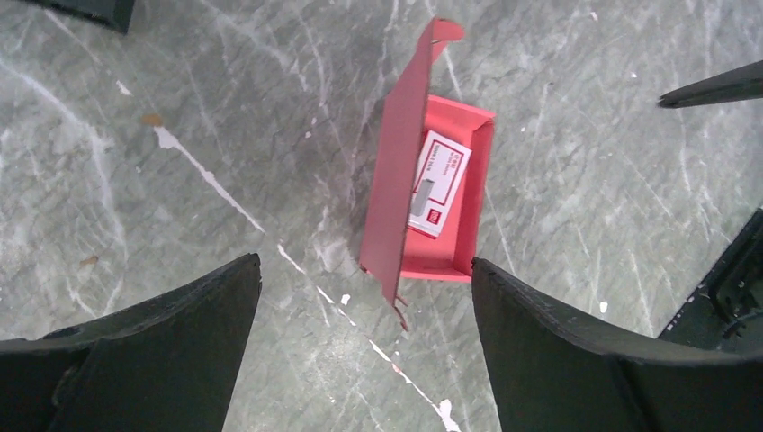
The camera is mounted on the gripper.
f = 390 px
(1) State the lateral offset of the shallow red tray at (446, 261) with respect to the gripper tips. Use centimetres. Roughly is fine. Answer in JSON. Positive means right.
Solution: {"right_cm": 6}
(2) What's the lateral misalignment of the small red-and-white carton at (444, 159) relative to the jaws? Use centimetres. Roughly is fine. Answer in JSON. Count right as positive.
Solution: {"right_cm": 5}
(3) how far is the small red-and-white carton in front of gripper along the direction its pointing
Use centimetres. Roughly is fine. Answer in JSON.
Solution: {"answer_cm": 14}
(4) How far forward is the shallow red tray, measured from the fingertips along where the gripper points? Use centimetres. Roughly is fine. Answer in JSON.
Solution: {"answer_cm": 9}
